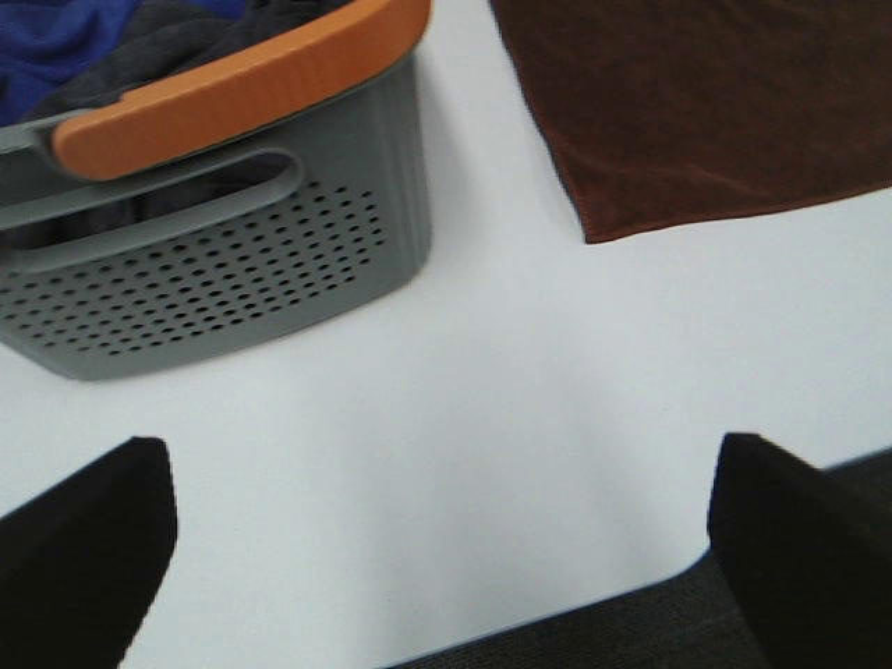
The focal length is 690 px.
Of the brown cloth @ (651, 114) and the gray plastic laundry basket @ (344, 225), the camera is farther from the brown cloth.
